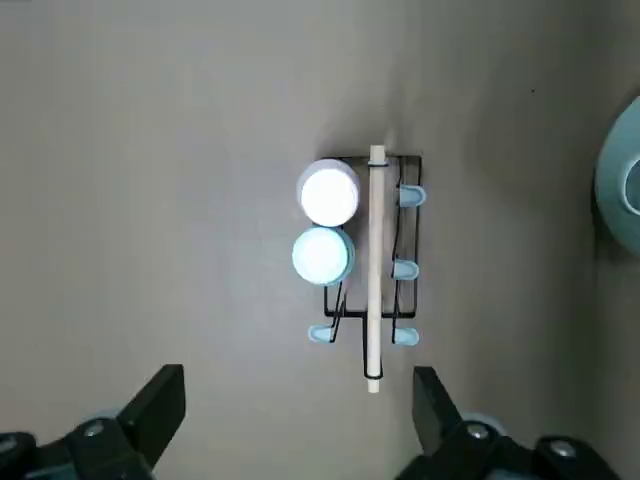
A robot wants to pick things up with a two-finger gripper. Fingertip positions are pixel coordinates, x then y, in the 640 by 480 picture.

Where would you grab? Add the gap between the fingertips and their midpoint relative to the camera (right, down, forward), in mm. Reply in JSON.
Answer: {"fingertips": [[357, 275], [390, 275]], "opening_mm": 34, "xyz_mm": [54, 31, 403]}

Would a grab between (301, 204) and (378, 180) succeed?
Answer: No

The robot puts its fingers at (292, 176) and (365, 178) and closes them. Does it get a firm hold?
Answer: No

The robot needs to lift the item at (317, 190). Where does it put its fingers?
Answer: [[319, 152], [337, 230]]

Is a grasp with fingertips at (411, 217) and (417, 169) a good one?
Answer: Yes

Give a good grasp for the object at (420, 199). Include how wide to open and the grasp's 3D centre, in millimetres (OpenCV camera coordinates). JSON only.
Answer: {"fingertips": [[407, 172], [407, 212]], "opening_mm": 41, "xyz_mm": [88, -55, 399]}

